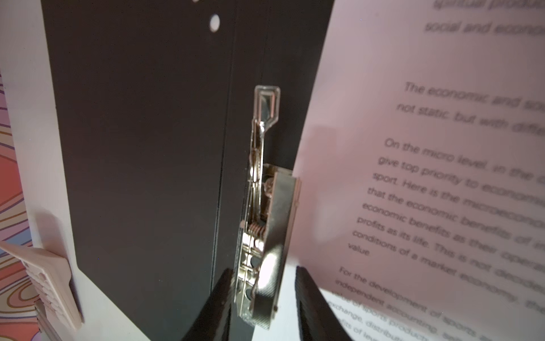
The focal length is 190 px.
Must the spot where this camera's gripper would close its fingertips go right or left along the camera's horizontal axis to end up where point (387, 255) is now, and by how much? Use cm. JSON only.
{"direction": "right", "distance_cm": 5.7}

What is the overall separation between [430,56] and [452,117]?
0.022 meters

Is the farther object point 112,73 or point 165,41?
point 112,73

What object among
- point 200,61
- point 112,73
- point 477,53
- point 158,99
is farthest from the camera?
point 112,73

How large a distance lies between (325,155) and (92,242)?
0.289m

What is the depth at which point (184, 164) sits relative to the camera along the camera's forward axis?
0.443 feet

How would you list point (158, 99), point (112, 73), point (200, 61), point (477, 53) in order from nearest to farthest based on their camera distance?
point (477, 53), point (200, 61), point (158, 99), point (112, 73)

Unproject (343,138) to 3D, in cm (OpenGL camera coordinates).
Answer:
(3.6, 1.3, -8.7)

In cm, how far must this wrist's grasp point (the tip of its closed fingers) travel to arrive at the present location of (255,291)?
1.4

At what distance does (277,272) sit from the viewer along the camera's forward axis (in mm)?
97

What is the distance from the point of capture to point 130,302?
210mm

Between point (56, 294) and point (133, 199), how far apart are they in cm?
25.0

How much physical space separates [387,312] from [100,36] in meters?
0.263

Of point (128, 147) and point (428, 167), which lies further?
point (128, 147)

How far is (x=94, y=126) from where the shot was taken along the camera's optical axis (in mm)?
184

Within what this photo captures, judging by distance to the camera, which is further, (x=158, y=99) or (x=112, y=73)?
(x=112, y=73)

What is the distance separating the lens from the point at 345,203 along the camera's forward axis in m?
0.091

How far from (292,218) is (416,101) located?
0.228 ft

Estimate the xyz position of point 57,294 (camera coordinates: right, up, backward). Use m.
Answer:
(-0.293, -0.166, -0.271)

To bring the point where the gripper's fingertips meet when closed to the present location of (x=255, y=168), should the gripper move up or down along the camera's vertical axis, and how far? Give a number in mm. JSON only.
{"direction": "up", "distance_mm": 51}

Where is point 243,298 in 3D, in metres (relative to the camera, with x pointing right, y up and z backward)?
(-0.011, -0.071, -0.112)

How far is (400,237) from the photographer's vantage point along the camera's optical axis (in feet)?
0.271

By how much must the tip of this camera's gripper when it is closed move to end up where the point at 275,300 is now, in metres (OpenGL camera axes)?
(0.008, -0.014, -0.007)

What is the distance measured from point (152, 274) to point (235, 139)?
15.4 centimetres

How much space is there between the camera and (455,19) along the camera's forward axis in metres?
0.065

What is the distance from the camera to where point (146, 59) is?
13.6 centimetres

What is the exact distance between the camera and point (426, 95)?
0.071 m
